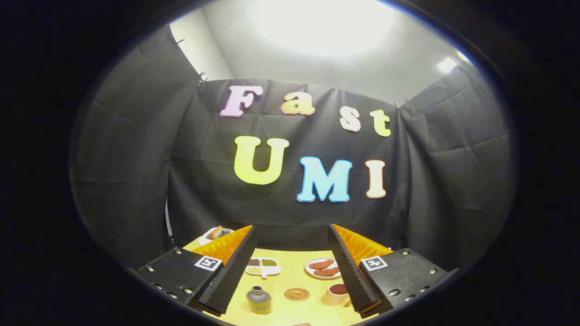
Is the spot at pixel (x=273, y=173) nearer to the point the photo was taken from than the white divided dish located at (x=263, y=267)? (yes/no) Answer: no
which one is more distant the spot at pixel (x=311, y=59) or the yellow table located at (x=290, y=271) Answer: The spot at pixel (x=311, y=59) is further away.
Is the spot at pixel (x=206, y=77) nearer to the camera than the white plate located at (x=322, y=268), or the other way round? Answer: The white plate located at (x=322, y=268) sits closer.
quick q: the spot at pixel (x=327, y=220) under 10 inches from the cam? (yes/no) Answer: no
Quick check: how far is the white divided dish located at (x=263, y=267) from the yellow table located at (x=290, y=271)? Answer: Somewhere around 4.3 inches.
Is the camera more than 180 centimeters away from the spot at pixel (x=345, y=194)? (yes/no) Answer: no
